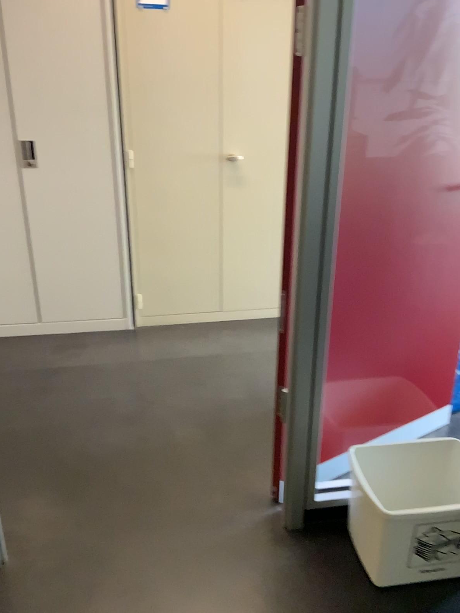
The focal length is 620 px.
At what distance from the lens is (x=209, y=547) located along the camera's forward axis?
6.70 ft

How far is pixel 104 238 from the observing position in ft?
10.9

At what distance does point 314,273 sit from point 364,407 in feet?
2.68

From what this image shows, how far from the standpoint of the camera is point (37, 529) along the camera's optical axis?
6.92 ft

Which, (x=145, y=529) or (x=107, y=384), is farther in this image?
(x=107, y=384)

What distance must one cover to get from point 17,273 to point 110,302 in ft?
1.70

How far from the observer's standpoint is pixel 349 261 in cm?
206

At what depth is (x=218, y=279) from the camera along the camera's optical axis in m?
3.59

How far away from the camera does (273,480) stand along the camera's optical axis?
2.21 m

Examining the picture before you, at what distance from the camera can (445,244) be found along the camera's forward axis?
2352 millimetres

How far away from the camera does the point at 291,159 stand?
169 centimetres

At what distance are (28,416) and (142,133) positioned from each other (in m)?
1.50

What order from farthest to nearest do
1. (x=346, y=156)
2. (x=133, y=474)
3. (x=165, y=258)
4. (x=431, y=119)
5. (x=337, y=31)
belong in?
(x=165, y=258), (x=133, y=474), (x=431, y=119), (x=346, y=156), (x=337, y=31)

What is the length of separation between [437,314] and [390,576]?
1.03 metres

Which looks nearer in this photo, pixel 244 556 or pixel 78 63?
pixel 244 556

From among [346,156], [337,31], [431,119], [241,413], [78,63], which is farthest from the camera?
[78,63]

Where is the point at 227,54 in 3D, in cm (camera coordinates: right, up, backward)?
(-1, 126, -310)

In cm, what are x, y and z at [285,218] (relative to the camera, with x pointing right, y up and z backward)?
(16, 25, -176)

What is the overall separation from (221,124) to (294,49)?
67.4 inches

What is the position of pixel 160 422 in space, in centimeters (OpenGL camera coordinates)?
(-30, -50, -270)

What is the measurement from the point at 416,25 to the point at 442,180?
0.55 metres

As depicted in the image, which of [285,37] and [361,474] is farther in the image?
[285,37]

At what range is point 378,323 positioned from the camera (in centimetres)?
227
